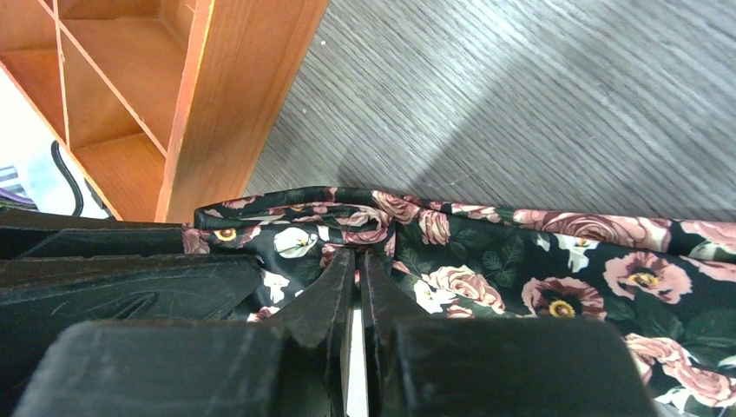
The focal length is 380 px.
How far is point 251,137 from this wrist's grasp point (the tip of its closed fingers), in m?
0.07

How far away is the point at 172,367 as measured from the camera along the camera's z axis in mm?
31

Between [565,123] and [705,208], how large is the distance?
0.04 m

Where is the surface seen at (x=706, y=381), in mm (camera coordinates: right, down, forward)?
(88, 43, 96)

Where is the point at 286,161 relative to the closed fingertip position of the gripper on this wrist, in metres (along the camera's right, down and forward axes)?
(-0.034, -0.043, 0.032)

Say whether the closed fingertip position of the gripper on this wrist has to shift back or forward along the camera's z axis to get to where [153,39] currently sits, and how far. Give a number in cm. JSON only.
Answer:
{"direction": "forward", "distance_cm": 3.0}

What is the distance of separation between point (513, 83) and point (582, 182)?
3.5cm

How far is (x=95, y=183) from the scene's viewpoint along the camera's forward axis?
0.21 m

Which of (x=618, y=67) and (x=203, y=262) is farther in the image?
(x=203, y=262)

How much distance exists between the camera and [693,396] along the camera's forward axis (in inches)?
3.86

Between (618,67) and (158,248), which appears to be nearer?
(618,67)

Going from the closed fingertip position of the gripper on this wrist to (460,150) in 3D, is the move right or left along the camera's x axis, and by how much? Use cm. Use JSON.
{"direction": "right", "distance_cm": 3.6}

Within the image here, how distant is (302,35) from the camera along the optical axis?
13.9 centimetres

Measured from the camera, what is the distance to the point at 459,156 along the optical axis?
12.9 centimetres

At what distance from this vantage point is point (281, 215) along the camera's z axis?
140mm

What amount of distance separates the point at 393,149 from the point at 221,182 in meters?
0.09

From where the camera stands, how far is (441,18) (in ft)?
0.38

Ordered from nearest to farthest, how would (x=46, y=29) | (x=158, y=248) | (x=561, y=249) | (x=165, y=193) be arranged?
(x=561, y=249) < (x=158, y=248) < (x=165, y=193) < (x=46, y=29)

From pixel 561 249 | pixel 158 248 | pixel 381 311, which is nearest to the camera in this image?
pixel 381 311

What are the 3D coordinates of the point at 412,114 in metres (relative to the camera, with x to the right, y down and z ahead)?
(0.017, -0.035, 0.133)

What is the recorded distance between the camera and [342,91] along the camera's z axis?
0.482 feet

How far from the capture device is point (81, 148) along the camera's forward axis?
219mm

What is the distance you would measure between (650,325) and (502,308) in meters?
0.04

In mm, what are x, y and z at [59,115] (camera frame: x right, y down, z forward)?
(-182, -58, 222)

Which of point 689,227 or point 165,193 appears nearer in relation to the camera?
point 689,227

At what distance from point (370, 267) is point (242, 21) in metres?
0.09

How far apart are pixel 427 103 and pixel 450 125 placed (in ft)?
0.04
